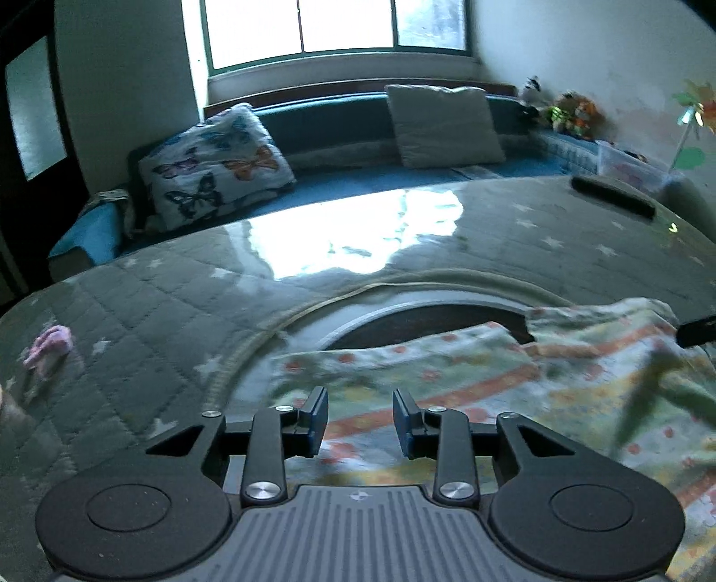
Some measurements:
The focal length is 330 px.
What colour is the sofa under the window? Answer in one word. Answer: Blue
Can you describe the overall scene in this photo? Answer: A gripper is held over a table with a shiny quilted cover, and a patterned piece of fabric lies in front of it. Behind the table there is a long seat below a bright window, with some soft items resting on it.
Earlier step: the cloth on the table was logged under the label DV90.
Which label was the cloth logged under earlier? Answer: The cloth was logged under the label DV90.
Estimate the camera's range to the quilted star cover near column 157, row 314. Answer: 262 millimeters
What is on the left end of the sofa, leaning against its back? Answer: It is a pillow with butterflies printed on it.
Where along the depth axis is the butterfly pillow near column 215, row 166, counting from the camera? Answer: 1216 millimeters
